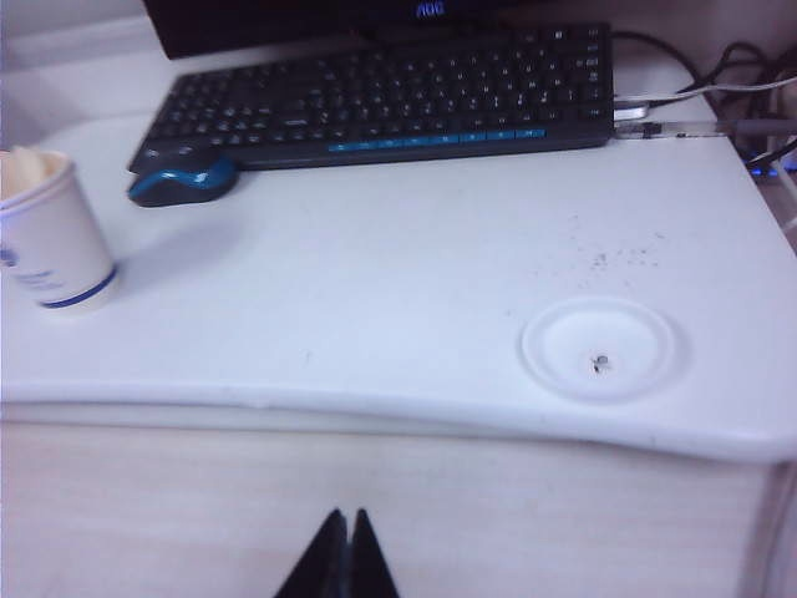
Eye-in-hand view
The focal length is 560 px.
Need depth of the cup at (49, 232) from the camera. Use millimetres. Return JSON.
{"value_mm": 341}
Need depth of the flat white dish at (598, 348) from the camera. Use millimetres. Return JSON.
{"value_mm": 276}
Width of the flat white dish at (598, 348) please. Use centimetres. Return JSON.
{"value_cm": 7.8}
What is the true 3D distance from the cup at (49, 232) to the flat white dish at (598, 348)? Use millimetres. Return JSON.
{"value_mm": 320}
